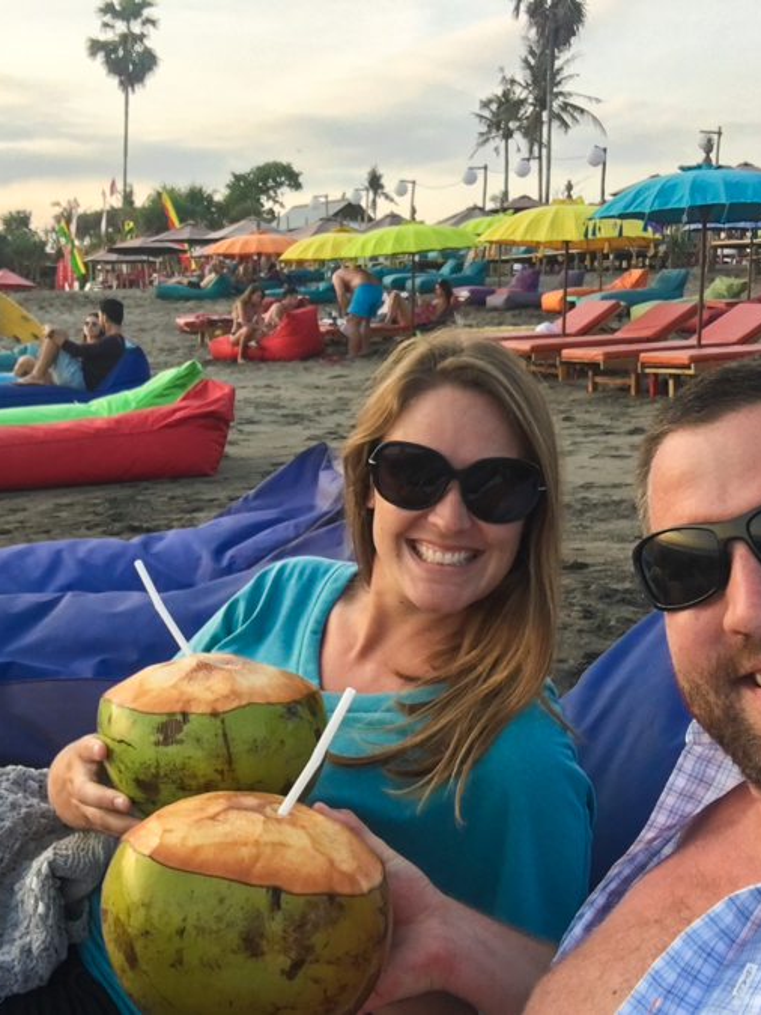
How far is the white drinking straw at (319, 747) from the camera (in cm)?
114.8
